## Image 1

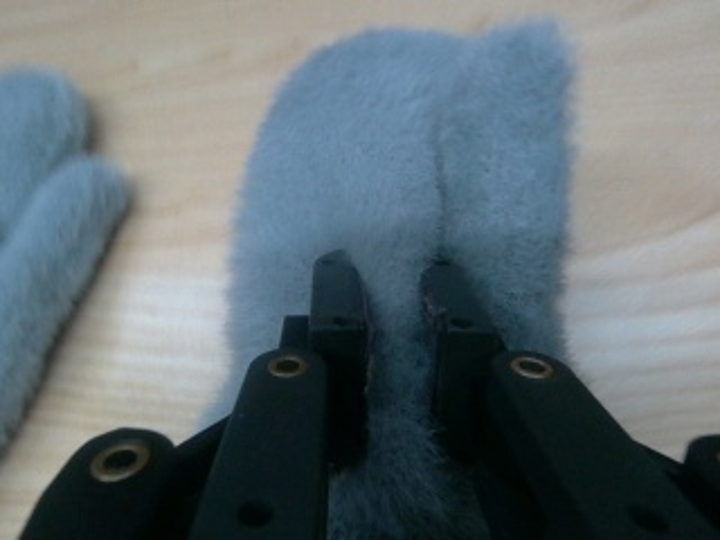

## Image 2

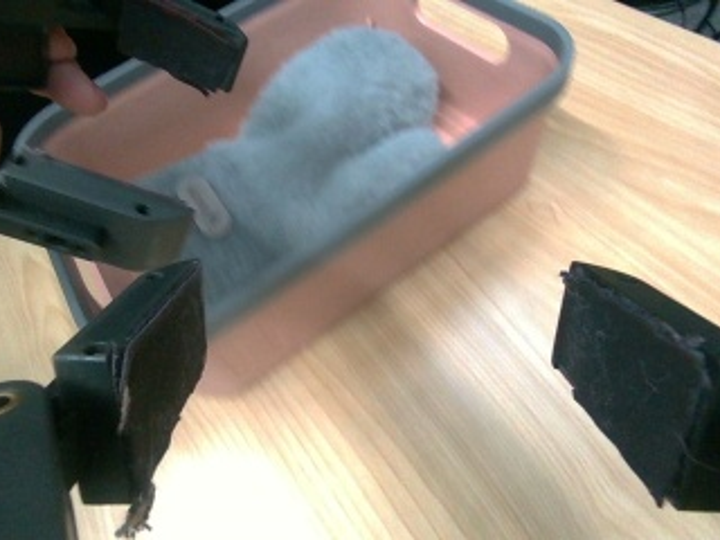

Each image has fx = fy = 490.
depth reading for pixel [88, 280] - 21.9 cm
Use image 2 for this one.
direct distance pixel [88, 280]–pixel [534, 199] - 25.2 cm
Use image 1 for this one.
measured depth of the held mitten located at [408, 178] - 11.5 cm
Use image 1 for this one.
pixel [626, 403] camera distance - 13.0 cm
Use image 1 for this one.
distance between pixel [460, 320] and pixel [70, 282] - 13.5 cm
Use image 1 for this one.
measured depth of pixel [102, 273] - 17.4 cm
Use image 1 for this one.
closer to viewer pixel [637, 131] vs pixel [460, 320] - pixel [460, 320]
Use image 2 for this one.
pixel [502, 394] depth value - 24.6 cm
